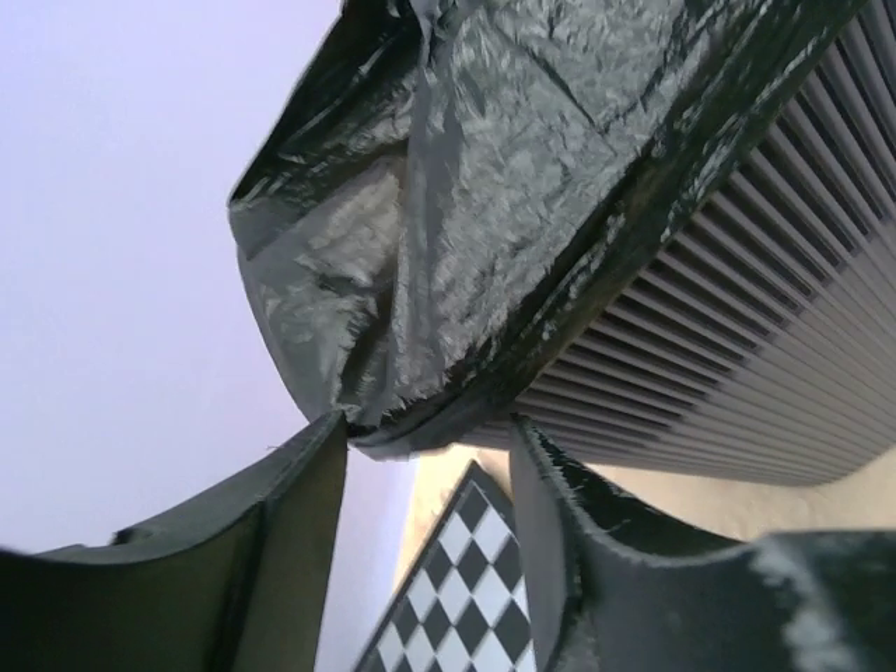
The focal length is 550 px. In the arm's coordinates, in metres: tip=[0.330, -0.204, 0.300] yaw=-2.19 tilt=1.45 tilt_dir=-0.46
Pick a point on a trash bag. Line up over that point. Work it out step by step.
Trash bag: pixel (473, 168)
Going straight down, the gripper lands at: (426, 430)
Error right in the picture ≈ 0.046 m
Error up in the picture ≈ 0.047 m
Picture right, in the arm's axes = (cos(yaw), sin(yaw)) = (cos(-2.19), sin(-2.19)) = (-0.580, -0.814)
Picture up, in the arm's axes = (-sin(yaw), cos(yaw)) = (0.814, -0.580)
Move = error right × picture right + error up × picture up = 0.046 × (-0.580, -0.814) + 0.047 × (0.814, -0.580) = (0.012, -0.065) m
Goal = tip + move = (0.330, -0.204) + (0.012, -0.065) = (0.342, -0.269) m
Distance to move = √(0.012² + (-0.065)²) = 0.066 m
Lined up before the move (within 0.02 m)? 0.066 ≥ 0.02, so no
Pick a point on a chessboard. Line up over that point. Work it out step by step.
Chessboard: pixel (455, 616)
Going straight down, the gripper lands at: (426, 430)
Error right in the picture ≈ -0.318 m (measured parallel to the ground, though from here the point appears right of the landing spot)
Error up in the picture ≈ -0.022 m
Picture right, in the arm's axes = (cos(yaw), sin(yaw)) = (cos(-2.19), sin(-2.19)) = (-0.580, -0.814)
Picture up, in the arm's axes = (-sin(yaw), cos(yaw)) = (0.814, -0.580)
Move = error right × picture right + error up × picture up = -0.318 × (-0.580, -0.814) + (-0.022) × (0.814, -0.580) = (0.167, 0.272) m
Goal = tip + move = (0.330, -0.204) + (0.167, 0.272) = (0.497, 0.068) m
Distance to move = √(0.167² + 0.272²) = 0.319 m
Lined up before the move (within 0.02 m)? 0.319 ≥ 0.02, so no
